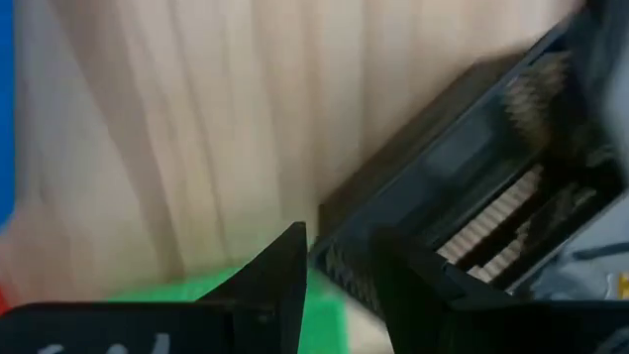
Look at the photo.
From where the picture was taken, point (380,183) is about 16 cm away.
From where the picture was taken, point (119,194) is about 18 cm away.
From where the picture was taken, point (346,171) is about 21 cm away.
From where the picture was taken, point (298,72) is about 18 cm away.
From where the picture was taken, point (296,296) is about 8 cm away.
From where the picture was taken, point (272,20) is about 17 cm away.
From the viewpoint of this photo, point (242,200) is 20 cm away.
